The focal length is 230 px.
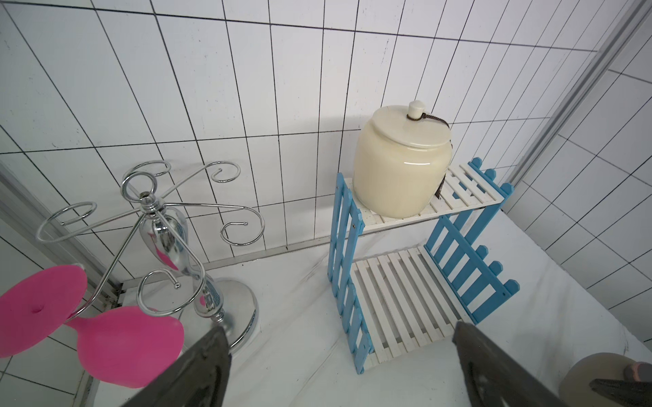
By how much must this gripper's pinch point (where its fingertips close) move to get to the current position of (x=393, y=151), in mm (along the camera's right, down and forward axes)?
(67, -107, 166)

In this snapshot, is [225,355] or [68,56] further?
[68,56]

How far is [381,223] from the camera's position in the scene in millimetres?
329

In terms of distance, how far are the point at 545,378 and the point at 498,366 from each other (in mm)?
614

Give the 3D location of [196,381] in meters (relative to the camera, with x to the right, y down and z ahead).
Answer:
(-0.047, 0.057, 0.078)

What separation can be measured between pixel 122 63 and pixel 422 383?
0.67 meters

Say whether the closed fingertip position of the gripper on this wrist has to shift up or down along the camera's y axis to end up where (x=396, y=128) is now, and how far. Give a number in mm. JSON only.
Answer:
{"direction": "up", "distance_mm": 132}

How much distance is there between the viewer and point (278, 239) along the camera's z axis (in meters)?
0.59

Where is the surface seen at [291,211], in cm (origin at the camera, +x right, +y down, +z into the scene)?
(-10.6, 1.8, 55.7)

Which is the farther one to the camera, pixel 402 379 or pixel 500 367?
pixel 402 379

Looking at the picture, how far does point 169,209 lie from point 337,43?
0.34m

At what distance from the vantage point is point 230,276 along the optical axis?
1.725 ft

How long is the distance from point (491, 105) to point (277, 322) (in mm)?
673

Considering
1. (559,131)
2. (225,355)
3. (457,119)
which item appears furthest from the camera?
(559,131)

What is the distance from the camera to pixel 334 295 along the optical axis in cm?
52.3

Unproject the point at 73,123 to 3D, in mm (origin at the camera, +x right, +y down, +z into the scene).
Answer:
(-365, -105, 317)

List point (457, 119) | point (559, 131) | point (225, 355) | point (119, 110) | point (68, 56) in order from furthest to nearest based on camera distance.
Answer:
point (559, 131) > point (457, 119) > point (119, 110) > point (68, 56) > point (225, 355)

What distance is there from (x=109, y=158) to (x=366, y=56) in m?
0.44

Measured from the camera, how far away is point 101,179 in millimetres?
373

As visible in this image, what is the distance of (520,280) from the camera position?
611 millimetres

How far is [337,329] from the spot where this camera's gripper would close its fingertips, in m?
0.43

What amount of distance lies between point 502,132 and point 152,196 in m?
0.78

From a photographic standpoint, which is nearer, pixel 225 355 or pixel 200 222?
pixel 225 355

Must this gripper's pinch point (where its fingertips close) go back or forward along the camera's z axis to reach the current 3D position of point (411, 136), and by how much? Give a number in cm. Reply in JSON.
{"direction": "forward", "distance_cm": 16.4}

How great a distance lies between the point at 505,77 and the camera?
1.664 ft

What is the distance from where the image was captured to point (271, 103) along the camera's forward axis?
393 mm

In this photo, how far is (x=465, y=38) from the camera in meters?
0.42
